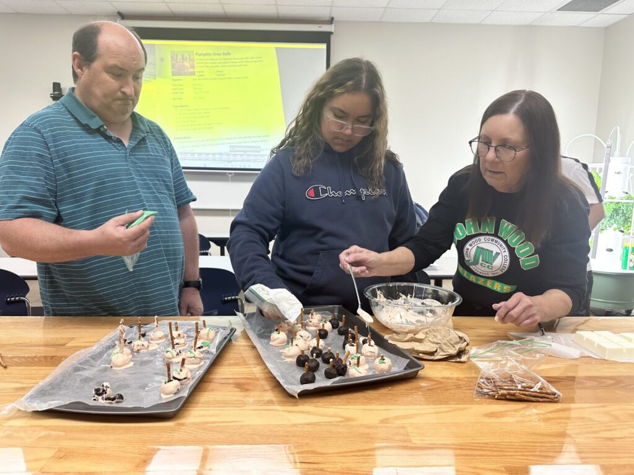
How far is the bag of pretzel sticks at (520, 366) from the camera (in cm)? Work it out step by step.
Endpoints: (474, 394), (561, 394)
True size ~ 21.6 cm
Size in the image = 561 - 474 = 87 px
Focal length ~ 430 px
Distance = focal length * true size / size in the image = 430 * 21.6 / 87 = 106.8 cm
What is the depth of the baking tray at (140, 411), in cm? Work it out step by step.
Endpoints: (50, 411), (235, 328)
True size ~ 40.6 cm
Size in the image = sqrt((235 - 50)**2 + (411 - 328)**2) = 203 px
Distance = focal length * true size / size in the image = 430 * 40.6 / 203 = 86.0 cm
